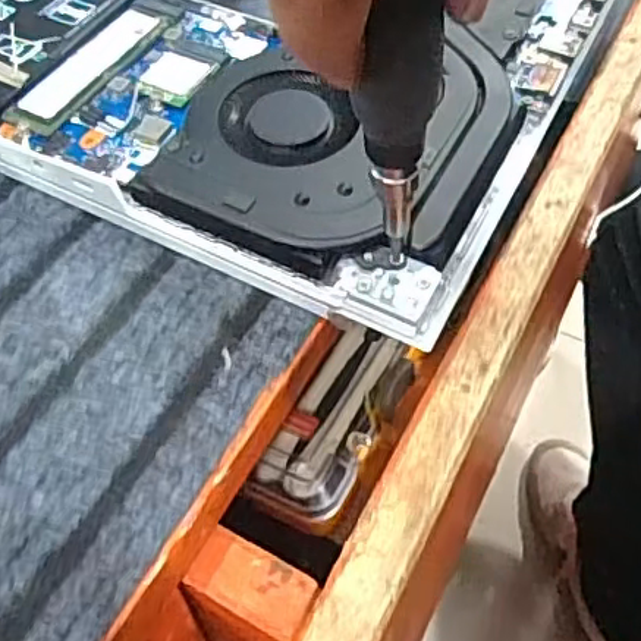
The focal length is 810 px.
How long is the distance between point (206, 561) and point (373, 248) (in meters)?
0.10

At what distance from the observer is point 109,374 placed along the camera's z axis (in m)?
0.25

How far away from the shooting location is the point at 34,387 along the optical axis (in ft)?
0.80

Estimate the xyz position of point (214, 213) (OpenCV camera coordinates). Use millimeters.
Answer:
(-33, -34, 251)

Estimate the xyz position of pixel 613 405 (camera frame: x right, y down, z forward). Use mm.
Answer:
(259, 71, 737)

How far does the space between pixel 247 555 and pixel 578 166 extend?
174 mm

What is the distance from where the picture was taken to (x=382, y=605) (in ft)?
0.70

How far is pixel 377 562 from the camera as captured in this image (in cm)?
21.8

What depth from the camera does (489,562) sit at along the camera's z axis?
976mm

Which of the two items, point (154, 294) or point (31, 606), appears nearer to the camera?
point (31, 606)

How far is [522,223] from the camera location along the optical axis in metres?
0.28

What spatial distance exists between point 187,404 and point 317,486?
0.325 ft

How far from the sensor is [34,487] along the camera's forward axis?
228 mm

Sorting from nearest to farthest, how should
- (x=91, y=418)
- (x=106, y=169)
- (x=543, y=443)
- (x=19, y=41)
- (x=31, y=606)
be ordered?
(x=31, y=606) < (x=91, y=418) < (x=106, y=169) < (x=19, y=41) < (x=543, y=443)

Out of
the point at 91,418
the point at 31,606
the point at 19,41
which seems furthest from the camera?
the point at 19,41

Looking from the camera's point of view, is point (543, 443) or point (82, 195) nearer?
point (82, 195)

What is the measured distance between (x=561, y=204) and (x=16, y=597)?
0.20 metres

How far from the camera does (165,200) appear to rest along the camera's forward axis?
0.844ft

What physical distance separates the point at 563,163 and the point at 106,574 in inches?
7.93

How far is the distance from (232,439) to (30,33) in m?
0.18

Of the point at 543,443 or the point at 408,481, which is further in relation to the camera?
the point at 543,443

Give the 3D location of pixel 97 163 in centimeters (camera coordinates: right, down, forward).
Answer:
(-7.6, -5.4, 27.2)

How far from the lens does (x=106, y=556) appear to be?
21.7 centimetres
